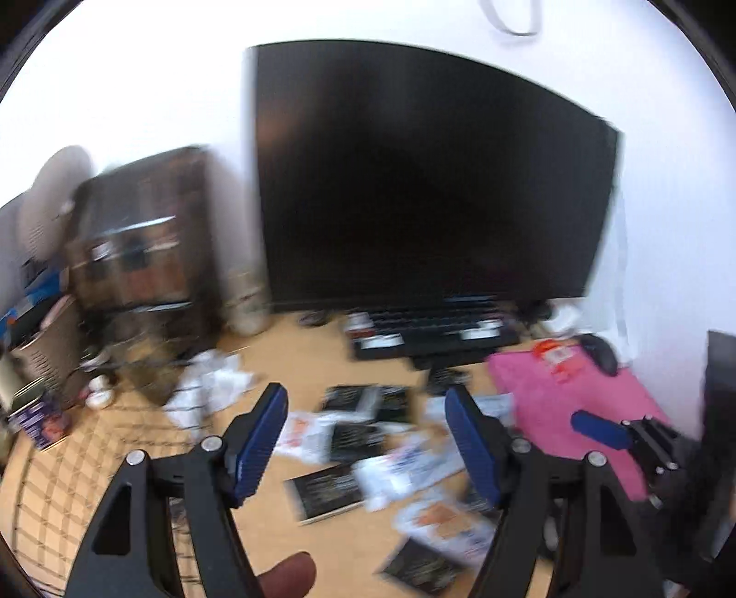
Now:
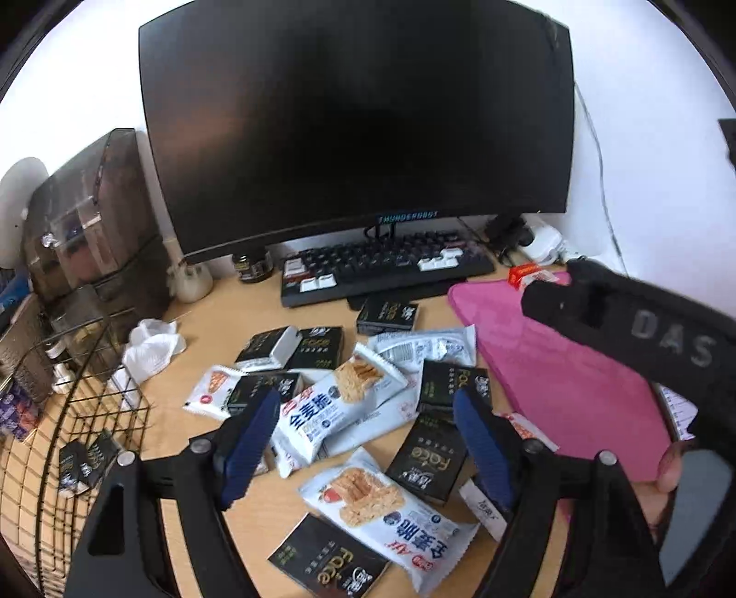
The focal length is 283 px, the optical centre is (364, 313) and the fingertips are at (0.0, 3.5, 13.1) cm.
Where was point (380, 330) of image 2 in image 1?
[439, 392]
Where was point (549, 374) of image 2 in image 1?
[564, 433]
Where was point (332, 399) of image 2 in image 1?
[419, 452]
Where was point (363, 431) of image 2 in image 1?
[437, 473]
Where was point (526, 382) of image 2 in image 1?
[548, 439]
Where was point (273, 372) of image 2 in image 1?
[360, 425]
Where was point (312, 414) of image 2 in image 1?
[408, 464]
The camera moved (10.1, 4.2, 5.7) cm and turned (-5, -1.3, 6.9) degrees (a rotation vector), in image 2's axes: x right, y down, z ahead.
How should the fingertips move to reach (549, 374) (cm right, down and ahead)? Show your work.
In image 1: (564, 433)
Lens distortion: too large to triangulate
Depth ≈ 23.4 cm
Right of the camera ≈ 18.6 cm
Down from the camera ≈ 6.1 cm
From the fingertips = (right, down, depth) − fingertips = (18.6, 6.1, 23.4) − (0.0, 3.5, 13.1) = (18.6, 2.6, 10.3) cm
Between the fingers? no
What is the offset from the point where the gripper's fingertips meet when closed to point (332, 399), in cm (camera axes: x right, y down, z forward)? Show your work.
In image 1: (419, 452)
Lens distortion: too large to triangulate
Depth ≈ 20.4 cm
Right of the camera ≈ -2.4 cm
Down from the camera ≈ 6.4 cm
From the fingertips = (right, down, depth) − fingertips = (-2.4, 6.4, 20.4) − (0.0, 3.5, 13.1) = (-2.4, 2.9, 7.3) cm
Between the fingers? no
